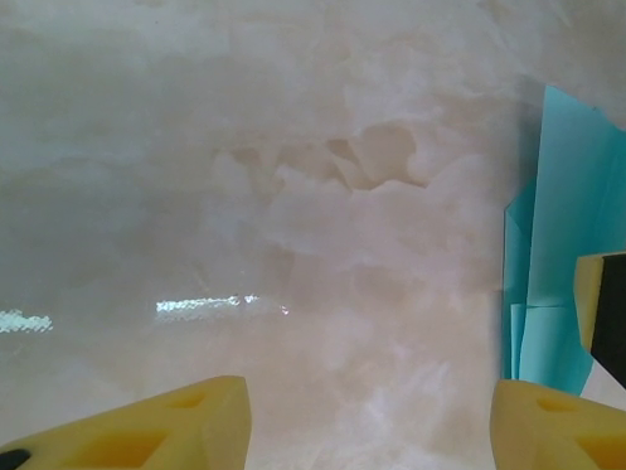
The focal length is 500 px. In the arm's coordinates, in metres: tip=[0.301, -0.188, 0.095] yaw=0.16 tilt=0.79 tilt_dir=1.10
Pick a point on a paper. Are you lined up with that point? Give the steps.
Paper: pixel (574, 211)
Going straight down, the gripper lands at: (243, 357)
Gap right in the picture ≈ 0.161 m
Gap up in the picture ≈ 0.063 m
Picture right, in the arm's axes = (cos(yaw), sin(yaw)) = (cos(0.16), sin(0.16)) = (0.987, 0.159)
Picture up, in the arm's axes = (-sin(yaw), cos(yaw)) = (-0.159, 0.987)
Move = gap right × picture right + gap up × picture up = 0.161 × (0.987, 0.159) + 0.063 × (-0.159, 0.987) = (0.149, 0.088) m
New position = tip + move = (0.301, -0.188) + (0.149, 0.088) = (0.450, -0.100) m
Length of the move = √(0.149² + 0.088²) = 0.173 m
Lined up (within 0.02 m)? 0.173 ≥ 0.02, so no
